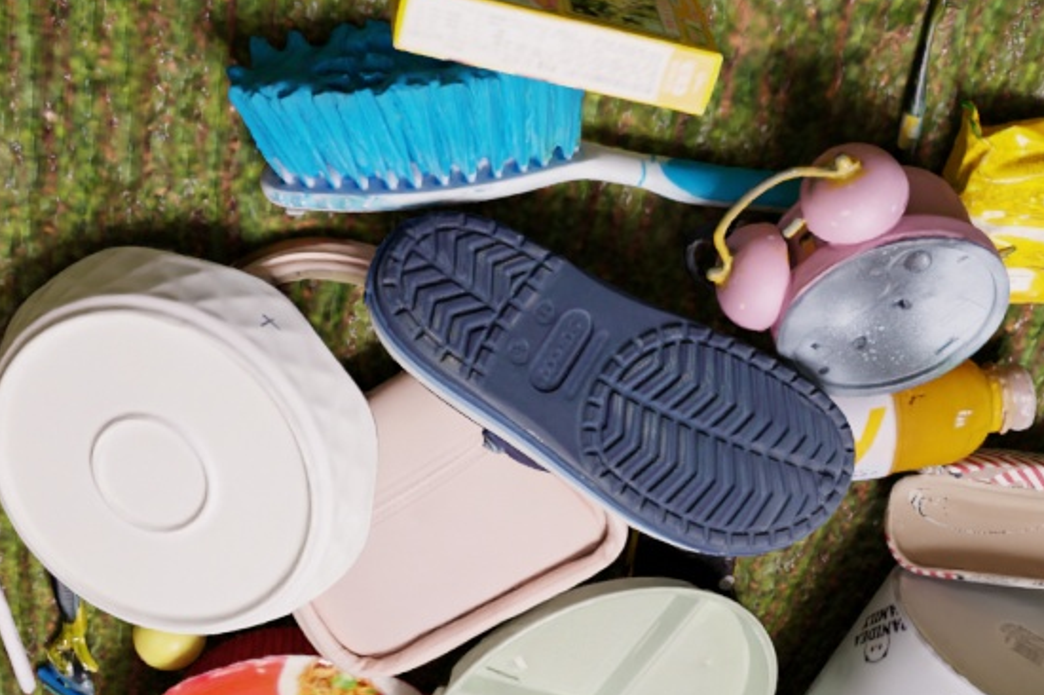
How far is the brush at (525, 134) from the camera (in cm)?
82.7
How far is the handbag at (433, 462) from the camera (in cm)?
91.2
